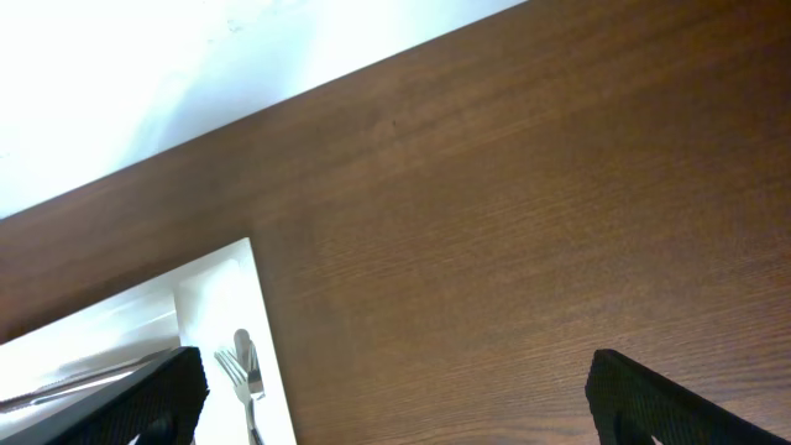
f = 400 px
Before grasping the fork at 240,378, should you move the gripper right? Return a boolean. false
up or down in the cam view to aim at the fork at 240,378 down
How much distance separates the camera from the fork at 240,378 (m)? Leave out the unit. 0.405
